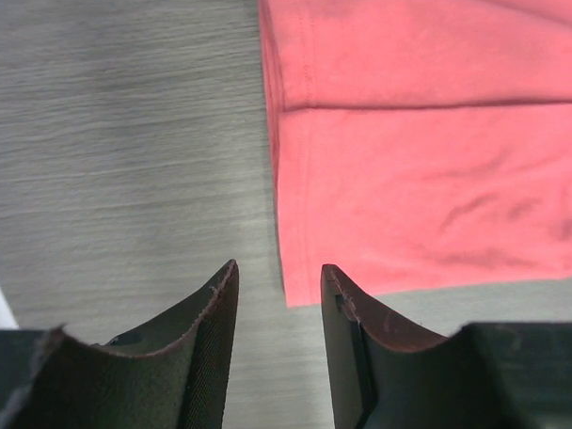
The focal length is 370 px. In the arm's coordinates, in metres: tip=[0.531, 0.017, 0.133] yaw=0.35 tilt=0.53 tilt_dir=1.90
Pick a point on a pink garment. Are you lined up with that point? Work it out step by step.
Pink garment: pixel (428, 116)
Going straight down, the gripper lands at: (281, 192)
Gap right in the picture ≈ 0.094 m
Gap up in the picture ≈ 0.052 m
Picture right, in the arm's axes = (cos(yaw), sin(yaw)) = (cos(0.35), sin(0.35)) = (0.939, 0.343)
Picture up, in the arm's axes = (-sin(yaw), cos(yaw)) = (-0.343, 0.939)
Move = gap right · picture right + gap up · picture up = 0.094 · (0.939, 0.343) + 0.052 · (-0.343, 0.939) = (0.070, 0.081) m
Goal = tip + move = (0.531, 0.017) + (0.070, 0.081) = (0.601, 0.098) m
Distance to move = √(0.070² + 0.081²) = 0.107 m
Lined up (within 0.02 m)? 0.107 ≥ 0.02, so no
